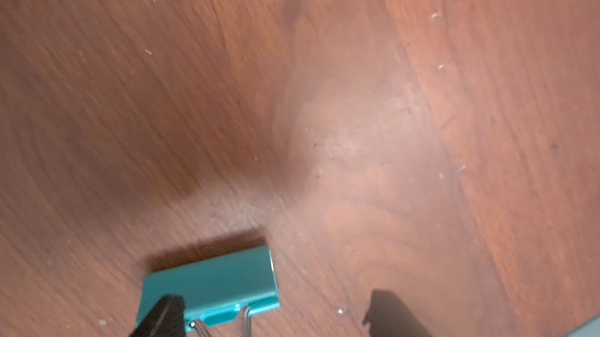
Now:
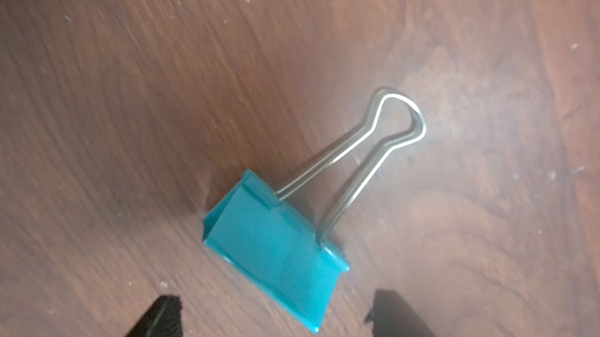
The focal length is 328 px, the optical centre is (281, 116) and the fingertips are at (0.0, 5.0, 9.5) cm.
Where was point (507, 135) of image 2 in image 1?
[398, 147]
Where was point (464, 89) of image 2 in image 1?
[355, 111]
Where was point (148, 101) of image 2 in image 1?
[65, 152]
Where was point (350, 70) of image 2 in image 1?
[253, 105]
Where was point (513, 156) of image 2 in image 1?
[405, 164]
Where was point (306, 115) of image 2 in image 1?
[218, 149]
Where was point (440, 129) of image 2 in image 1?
[339, 148]
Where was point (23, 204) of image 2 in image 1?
out of view
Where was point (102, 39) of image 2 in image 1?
[12, 99]
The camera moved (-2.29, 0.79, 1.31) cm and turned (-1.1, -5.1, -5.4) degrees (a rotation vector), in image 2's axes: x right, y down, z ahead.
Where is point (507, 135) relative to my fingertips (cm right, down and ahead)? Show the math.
Match in image 1: (398, 147)
Lens distortion: small
Corrected for the turn = (398, 147) rotated by (1.1, 5.1, 5.4) degrees = (428, 154)
Shift in x = 428 - 507 = -79 px
Pixels from centre = 428 - 281 = 147 px
Depth = (focal length * move right - pixels from centre * move ahead) / shift = (328 * (-2.29) - 147 * 1.31) / (-79) = (-751.12 - 192.57) / (-79) = -943.69 / (-79) = 11.9 cm
Right of the camera = (x - centre x) * depth / focal length = (507 - 281) * 11.9 / 328 = 8.2 cm
Down from the camera = (y - centre y) * depth / focal length = (135 - 116) * 11.9 / 328 = 0.7 cm
Offset = (right, down, depth) - fingertips = (8.2, 0.7, 11.9) - (0.0, 5.0, 9.5) = (8.2, -4.3, 2.4) cm
Between the fingers? no
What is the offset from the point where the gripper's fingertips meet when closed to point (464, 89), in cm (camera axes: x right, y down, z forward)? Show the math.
Match in image 1: (355, 111)
Lens distortion: small
Corrected for the turn = (355, 111) rotated by (1.1, 5.1, 5.4) degrees = (387, 113)
Shift in x = 387 - 464 = -77 px
Pixels from centre = 387 - 281 = 106 px
Depth = (focal length * move right - pixels from centre * move ahead) / shift = (328 * (-2.29) - 106 * 1.31) / (-77) = (-751.12 - 138.86) / (-77) = -889.98 / (-77) = 11.6 cm
Right of the camera = (x - centre x) * depth / focal length = (464 - 281) * 11.6 / 328 = 6.5 cm
Down from the camera = (y - centre y) * depth / focal length = (89 - 116) * 11.6 / 328 = -1.0 cm
Offset = (right, down, depth) - fingertips = (6.5, -1.0, 11.6) - (0.0, 5.0, 9.5) = (6.5, -6.0, 2.1) cm
Between the fingers? no
